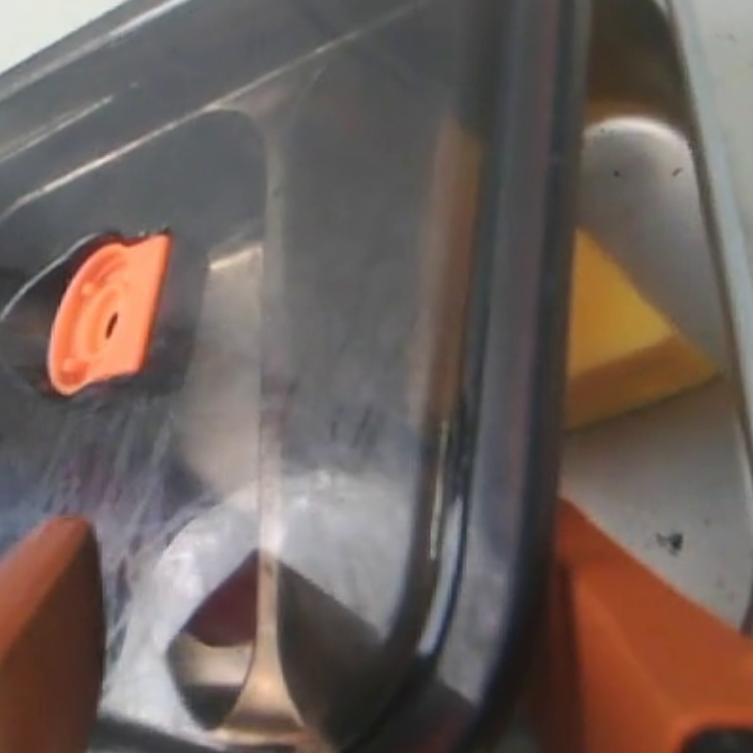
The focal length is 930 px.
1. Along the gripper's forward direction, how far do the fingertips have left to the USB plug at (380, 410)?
I don't see the USB plug anywhere in the frame.
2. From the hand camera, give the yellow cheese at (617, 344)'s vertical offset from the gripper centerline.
1.2 cm up
